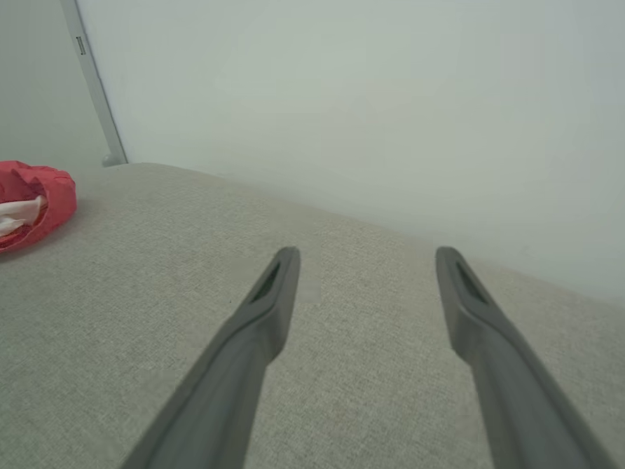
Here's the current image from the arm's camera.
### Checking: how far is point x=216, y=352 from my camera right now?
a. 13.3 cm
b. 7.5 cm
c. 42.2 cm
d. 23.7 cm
b. 7.5 cm

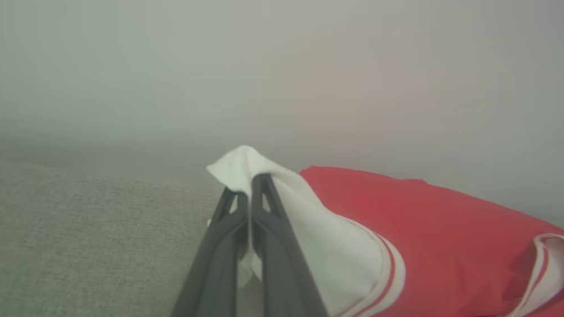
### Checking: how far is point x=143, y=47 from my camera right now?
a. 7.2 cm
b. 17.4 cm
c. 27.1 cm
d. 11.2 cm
c. 27.1 cm

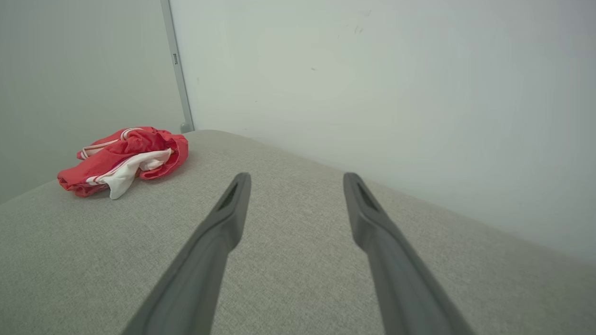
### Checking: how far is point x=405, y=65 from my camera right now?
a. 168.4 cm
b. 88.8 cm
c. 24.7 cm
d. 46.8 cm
d. 46.8 cm

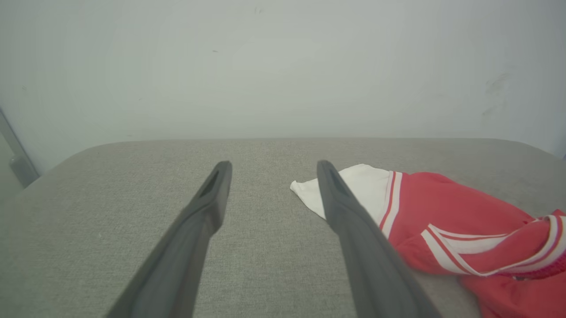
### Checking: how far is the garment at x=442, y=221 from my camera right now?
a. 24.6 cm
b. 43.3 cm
a. 24.6 cm

